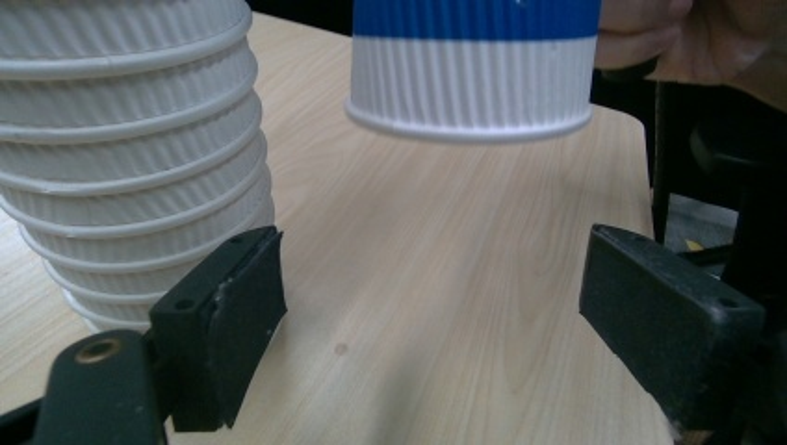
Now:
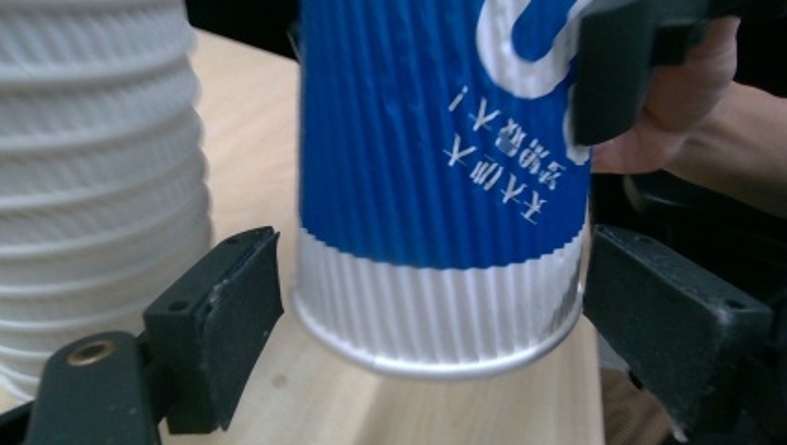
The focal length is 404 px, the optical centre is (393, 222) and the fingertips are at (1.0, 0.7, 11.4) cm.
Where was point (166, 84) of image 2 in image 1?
[228, 64]
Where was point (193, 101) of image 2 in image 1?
[252, 78]
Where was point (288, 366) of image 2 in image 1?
[349, 333]
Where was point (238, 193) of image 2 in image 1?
[292, 169]
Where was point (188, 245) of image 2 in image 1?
[251, 219]
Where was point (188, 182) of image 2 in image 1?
[249, 158]
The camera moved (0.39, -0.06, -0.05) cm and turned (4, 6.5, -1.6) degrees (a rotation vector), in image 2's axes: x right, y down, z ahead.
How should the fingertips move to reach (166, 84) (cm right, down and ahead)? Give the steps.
In image 1: (228, 64)
Lens distortion: small
With the camera's turn undone = (228, 64) rotated by (-4, -6.5, 1.6) degrees = (181, 83)
Parallax in x = 181 − 166 = 15 px
Pixels from centre = 181 − 393 = -212 px
Depth = (focal length × move right − pixels from centre × move ahead) / parallax = (404 × 0.39 − (-212) × (-0.05)) / 15 = (157.56 − 10.6) / 15 = 146.96 / 15 = 9.8 cm
Right of the camera = (x − centre x) × depth / focal length = (166 − 393) × 9.8 / 404 = -5.5 cm
Down from the camera = (y − centre y) × depth / focal length = (84 − 222) × 9.8 / 404 = -3.3 cm
From the fingertips = (right, down, depth) − fingertips = (-5.5, -3.3, 9.8) − (1.0, 0.7, 11.4) = (-6.5, -4.0, -1.6) cm
Between the fingers? no
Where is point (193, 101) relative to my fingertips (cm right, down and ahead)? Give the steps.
In image 1: (252, 78)
Lens distortion: small
With the camera's turn undone = (252, 78) rotated by (-4, -6.5, 1.6) degrees = (206, 99)
Parallax in x = 206 − 193 = 13 px
Pixels from centre = 206 − 393 = -187 px
Depth = (focal length × move right − pixels from centre × move ahead) / parallax = (404 × 0.39 − (-187) × (-0.05)) / 13 = (157.56 − 9.35) / 13 = 148.21 / 13 = 11.4 cm
Right of the camera = (x − centre x) × depth / focal length = (193 − 393) × 11.4 / 404 = -5.6 cm
Down from the camera = (y − centre y) × depth / focal length = (101 − 222) × 11.4 / 404 = -3.4 cm
From the fingertips = (right, down, depth) − fingertips = (-5.6, -3.4, 11.4) − (1.0, 0.7, 11.4) = (-6.6, -4.1, 0.0) cm
Between the fingers? no
